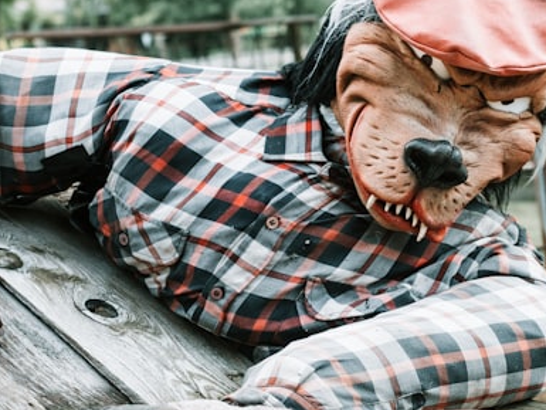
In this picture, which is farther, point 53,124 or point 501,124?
point 53,124

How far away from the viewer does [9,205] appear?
3.27 m

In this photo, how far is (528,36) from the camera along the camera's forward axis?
251 cm

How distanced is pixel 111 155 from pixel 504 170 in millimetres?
883

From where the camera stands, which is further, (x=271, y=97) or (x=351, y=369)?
(x=271, y=97)

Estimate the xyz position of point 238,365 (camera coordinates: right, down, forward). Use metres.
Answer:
(-0.07, 0.31, 2.76)

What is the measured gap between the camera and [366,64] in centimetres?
265

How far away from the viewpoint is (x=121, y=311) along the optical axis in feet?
9.46

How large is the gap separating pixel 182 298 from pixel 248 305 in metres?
0.18

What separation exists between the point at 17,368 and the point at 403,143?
812 mm

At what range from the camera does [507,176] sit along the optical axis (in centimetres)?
275

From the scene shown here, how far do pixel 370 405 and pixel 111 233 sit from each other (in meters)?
0.90

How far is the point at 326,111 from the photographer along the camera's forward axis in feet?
9.47

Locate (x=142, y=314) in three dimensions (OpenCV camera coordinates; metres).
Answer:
(-0.27, 0.22, 2.89)

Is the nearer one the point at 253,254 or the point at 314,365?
the point at 314,365

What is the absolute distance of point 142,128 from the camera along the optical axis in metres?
2.99

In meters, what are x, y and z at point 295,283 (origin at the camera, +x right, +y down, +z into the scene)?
(0.04, 0.15, 2.73)

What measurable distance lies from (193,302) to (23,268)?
0.37 metres

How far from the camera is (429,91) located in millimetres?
2593

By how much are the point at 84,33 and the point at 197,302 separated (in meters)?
4.61

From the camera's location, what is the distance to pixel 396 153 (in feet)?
8.46
